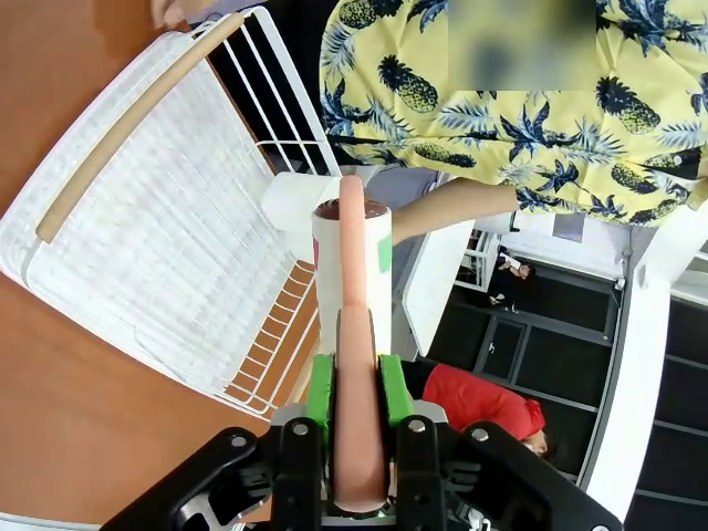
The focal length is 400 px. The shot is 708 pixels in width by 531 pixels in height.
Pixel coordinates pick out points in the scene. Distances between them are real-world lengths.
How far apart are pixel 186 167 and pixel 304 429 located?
42.6 cm

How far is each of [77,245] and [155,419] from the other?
269mm

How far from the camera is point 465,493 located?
101 mm

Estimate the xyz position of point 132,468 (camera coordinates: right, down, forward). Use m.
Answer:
(-0.304, 0.270, 0.445)

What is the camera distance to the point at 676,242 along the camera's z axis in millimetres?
3552

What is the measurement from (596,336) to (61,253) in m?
5.633

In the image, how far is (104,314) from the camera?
1.259 ft

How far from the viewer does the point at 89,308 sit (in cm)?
36.4

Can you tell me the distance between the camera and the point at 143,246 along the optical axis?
0.416 metres

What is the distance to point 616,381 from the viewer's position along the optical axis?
3979 millimetres

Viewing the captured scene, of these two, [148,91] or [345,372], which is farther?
[148,91]

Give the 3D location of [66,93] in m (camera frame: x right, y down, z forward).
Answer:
(-0.270, -0.168, 0.282)

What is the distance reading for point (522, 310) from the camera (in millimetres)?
5201

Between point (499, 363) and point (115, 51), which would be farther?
point (499, 363)

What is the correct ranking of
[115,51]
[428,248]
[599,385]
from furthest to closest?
[599,385] → [428,248] → [115,51]

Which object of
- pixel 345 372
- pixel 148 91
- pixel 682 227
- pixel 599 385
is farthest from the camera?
pixel 599 385

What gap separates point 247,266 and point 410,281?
2.359 ft

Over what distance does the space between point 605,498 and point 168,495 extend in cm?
499.8

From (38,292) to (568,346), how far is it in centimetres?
548.5

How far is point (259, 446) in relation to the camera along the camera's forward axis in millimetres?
97

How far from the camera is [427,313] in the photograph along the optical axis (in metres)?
1.502

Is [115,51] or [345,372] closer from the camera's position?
[345,372]

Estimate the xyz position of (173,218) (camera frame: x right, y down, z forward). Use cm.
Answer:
(-21.6, -6.4, 44.5)
